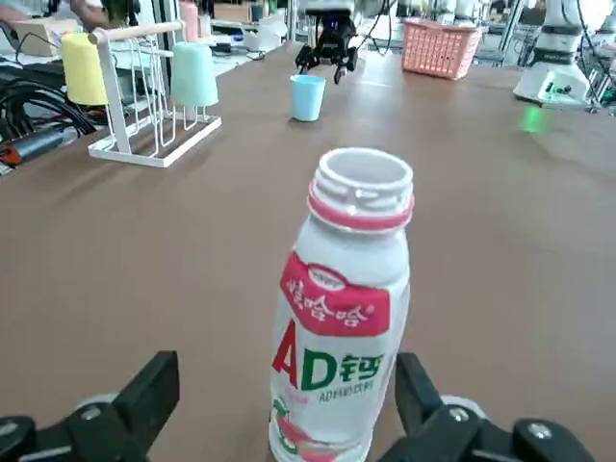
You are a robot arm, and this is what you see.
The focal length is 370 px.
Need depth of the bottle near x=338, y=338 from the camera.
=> 154 mm.
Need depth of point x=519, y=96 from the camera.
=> 1203 mm.
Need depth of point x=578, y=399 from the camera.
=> 289 mm.
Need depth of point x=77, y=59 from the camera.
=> 514 mm.
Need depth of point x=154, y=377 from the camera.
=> 119 mm.
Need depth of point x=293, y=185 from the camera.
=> 557 mm.
